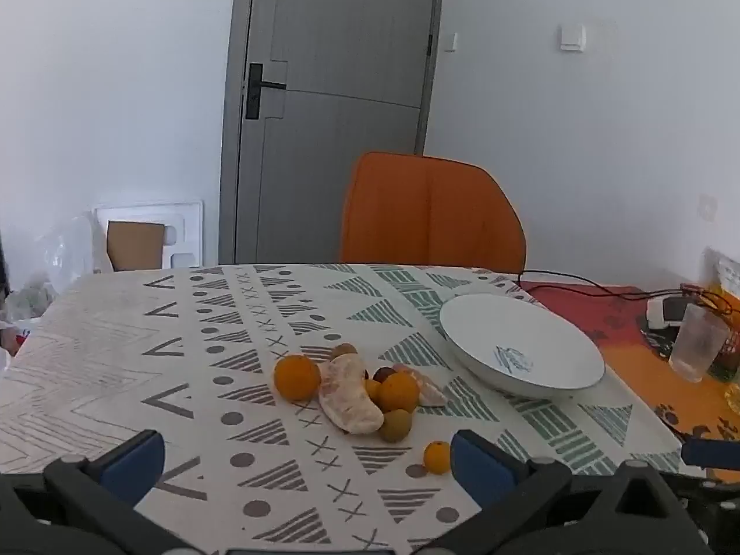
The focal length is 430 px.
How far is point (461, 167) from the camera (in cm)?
95.1
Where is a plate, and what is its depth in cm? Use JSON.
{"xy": [525, 350], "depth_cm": 48.0}
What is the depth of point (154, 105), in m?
1.458
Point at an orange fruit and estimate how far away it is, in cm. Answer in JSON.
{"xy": [296, 374], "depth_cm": 36.6}
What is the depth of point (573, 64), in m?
0.906
